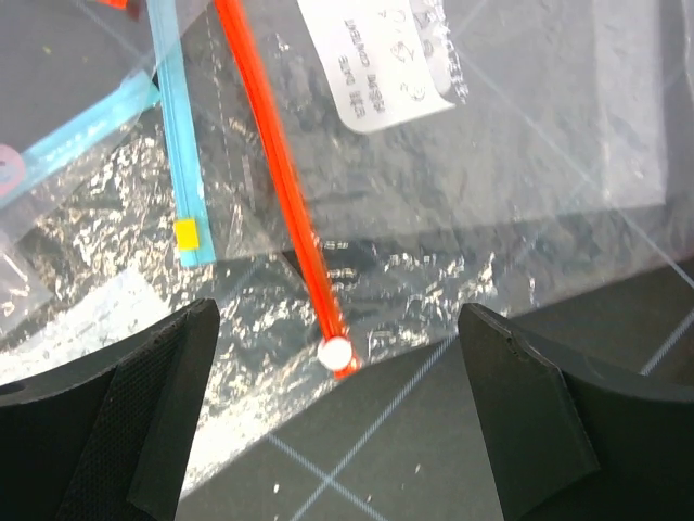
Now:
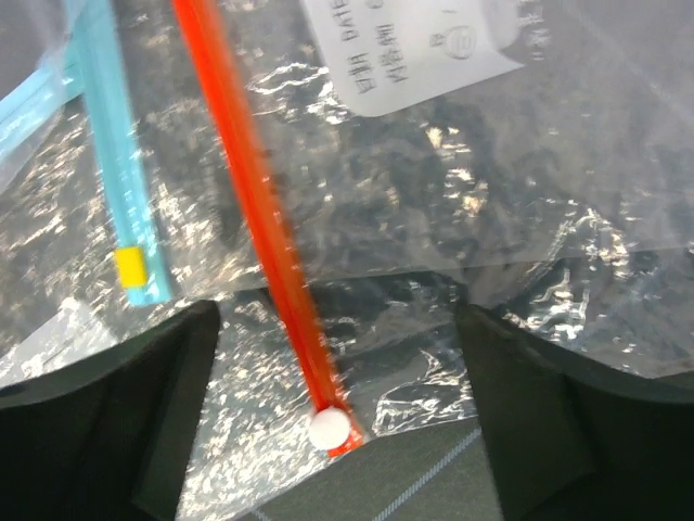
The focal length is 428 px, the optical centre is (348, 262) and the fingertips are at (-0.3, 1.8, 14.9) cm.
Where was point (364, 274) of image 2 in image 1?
[360, 238]
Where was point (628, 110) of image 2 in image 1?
[515, 133]
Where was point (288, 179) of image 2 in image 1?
[308, 172]
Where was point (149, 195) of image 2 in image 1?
[202, 181]
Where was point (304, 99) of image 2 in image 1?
[318, 119]
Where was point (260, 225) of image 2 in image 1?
[289, 202]
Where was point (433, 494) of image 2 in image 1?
[410, 405]
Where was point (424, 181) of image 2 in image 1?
[396, 177]
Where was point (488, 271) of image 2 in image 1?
[439, 235]
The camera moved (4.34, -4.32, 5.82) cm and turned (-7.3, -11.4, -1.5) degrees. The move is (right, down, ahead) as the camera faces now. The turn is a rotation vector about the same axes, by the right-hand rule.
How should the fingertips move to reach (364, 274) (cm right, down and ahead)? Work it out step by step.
Match in image 1: (360, 238)
Lens distortion: small
Without the rotation = (360, 238) rotated by (7.3, 11.4, 1.5) degrees = (449, 183)
Parallax in y = 183 - 274 = -91 px
Pixels from centre = 183 - 262 = -79 px
Depth = (focal length × move down - pixels from centre × move ahead) / parallax = (428 × (-4.32) - (-79) × 5.82) / (-91) = (-1848.96 - (-459.78)) / (-91) = -1389.18 / (-91) = 15.3 cm
Right of the camera = (x - centre x) × depth / focal length = (364 - 348) × 15.3 / 428 = 0.6 cm
Down from the camera = (y - centre y) × depth / focal length = (274 - 262) × 15.3 / 428 = 0.4 cm
From the fingertips = (right, down, depth) - fingertips = (0.6, 0.4, 15.3) - (-0.3, 1.8, 14.9) = (0.9, -1.4, 0.4) cm
Is that point where the fingertips would close? maybe
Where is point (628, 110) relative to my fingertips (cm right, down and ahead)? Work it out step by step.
Match in image 1: (515, 133)
Lens distortion: small
Without the rotation = (515, 133) rotated by (7.3, 11.4, 1.5) degrees = (640, 59)
Parallax in y = 59 - 110 = -51 px
Pixels from centre = 59 - 262 = -203 px
Depth = (focal length × move down - pixels from centre × move ahead) / parallax = (428 × (-4.32) - (-203) × 5.82) / (-51) = (-1848.96 - (-1181.46)) / (-51) = -667.5 / (-51) = 13.1 cm
Right of the camera = (x - centre x) × depth / focal length = (628 - 348) × 13.1 / 428 = 8.6 cm
Down from the camera = (y - centre y) × depth / focal length = (110 - 262) × 13.1 / 428 = -4.7 cm
From the fingertips = (right, down, depth) - fingertips = (8.6, -4.7, 13.1) - (-0.3, 1.8, 14.9) = (8.9, -6.5, -1.8) cm
Is that point where the fingertips would close? no
